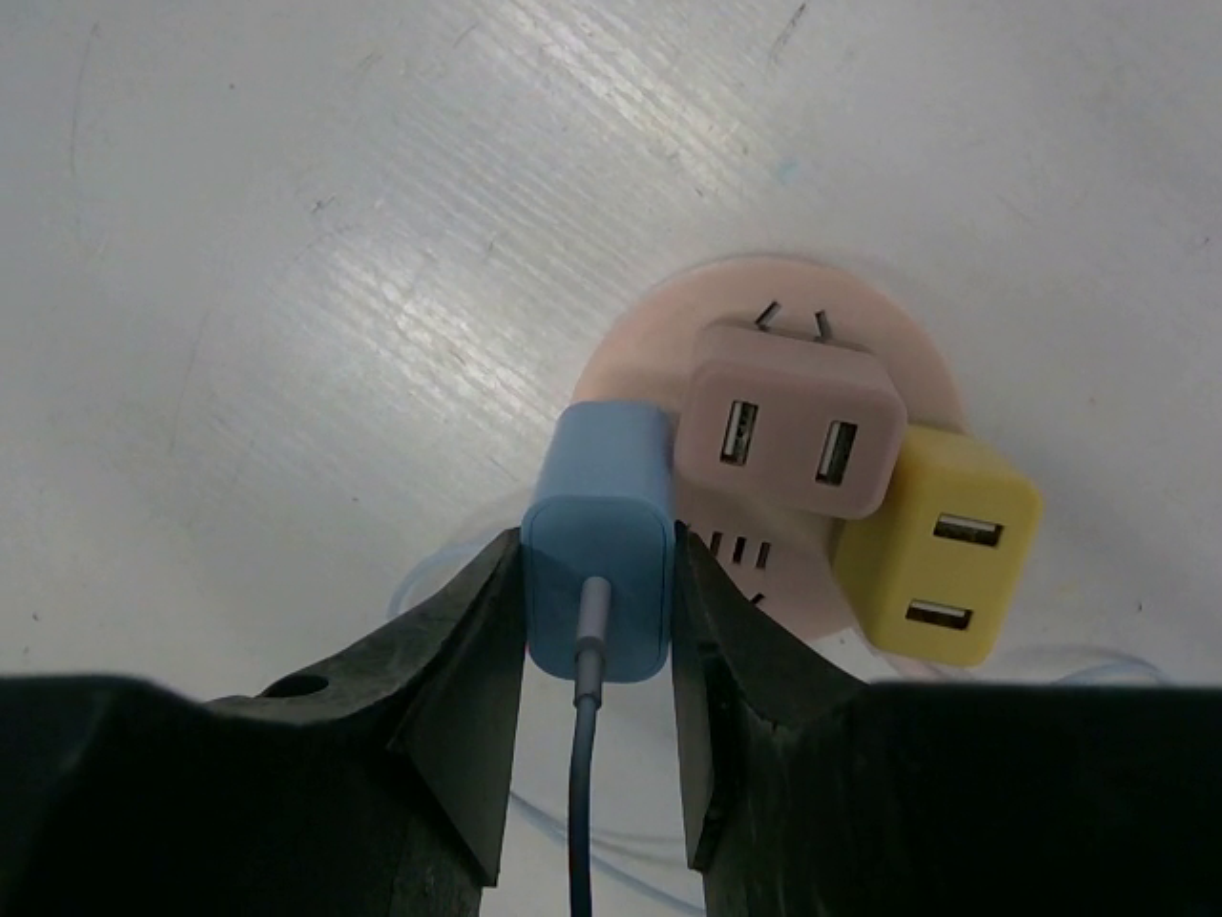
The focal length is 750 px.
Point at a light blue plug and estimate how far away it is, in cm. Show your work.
Pixel: (600, 516)
Edges: (522, 541), (674, 541)
Size in the image = 674 - 522 = 152 px
Actual size ≈ 2.7 cm
Depth = focal length * actual size / size in the image = 750 * 2.7 / 152 = 13.3 cm
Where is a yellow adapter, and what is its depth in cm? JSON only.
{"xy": [927, 572], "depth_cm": 14.2}
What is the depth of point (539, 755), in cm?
25.3
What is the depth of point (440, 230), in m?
0.208
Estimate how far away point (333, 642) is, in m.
0.250
